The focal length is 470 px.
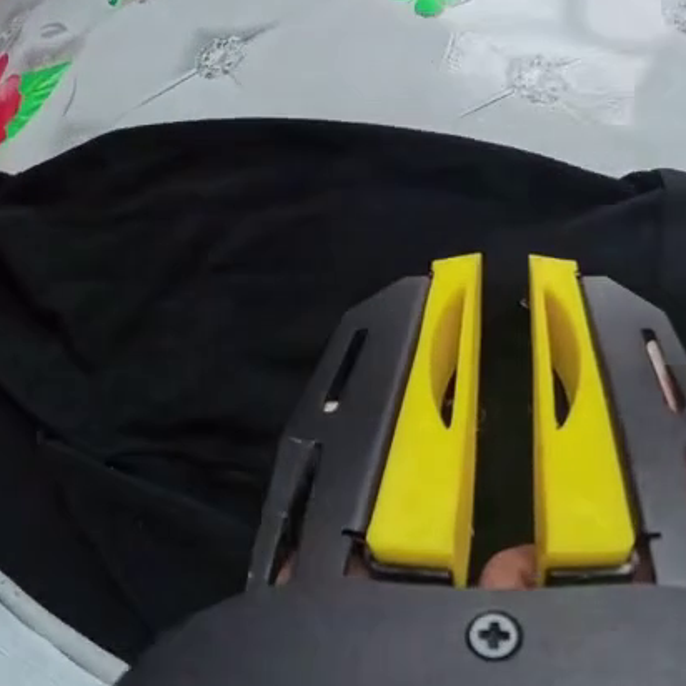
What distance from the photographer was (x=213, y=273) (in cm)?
27.2

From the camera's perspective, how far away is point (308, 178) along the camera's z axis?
0.846 ft

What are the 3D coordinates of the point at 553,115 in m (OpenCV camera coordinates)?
(0.120, -0.135, 0.234)

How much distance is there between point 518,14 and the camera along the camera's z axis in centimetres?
24.3

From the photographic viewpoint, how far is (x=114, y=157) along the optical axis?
0.294 m

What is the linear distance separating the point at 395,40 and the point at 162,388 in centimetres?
25.9

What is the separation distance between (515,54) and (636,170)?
0.115 m

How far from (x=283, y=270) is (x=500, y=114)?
0.156 metres

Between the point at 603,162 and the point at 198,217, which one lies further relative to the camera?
the point at 198,217

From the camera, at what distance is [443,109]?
25.2 cm

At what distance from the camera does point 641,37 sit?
21.9 cm

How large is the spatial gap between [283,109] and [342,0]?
0.096m

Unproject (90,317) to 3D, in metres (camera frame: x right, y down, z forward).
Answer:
(-0.165, -0.012, 0.290)

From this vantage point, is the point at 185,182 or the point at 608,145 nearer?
the point at 608,145

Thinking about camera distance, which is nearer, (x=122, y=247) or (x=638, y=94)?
(x=638, y=94)

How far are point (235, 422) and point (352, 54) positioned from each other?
236 millimetres

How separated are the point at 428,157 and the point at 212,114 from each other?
0.158 meters

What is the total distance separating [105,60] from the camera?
0.332m

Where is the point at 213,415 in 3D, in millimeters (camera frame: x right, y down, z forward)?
(-72, 40, 262)

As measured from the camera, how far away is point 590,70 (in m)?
0.228

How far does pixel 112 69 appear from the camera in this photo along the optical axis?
0.328 meters
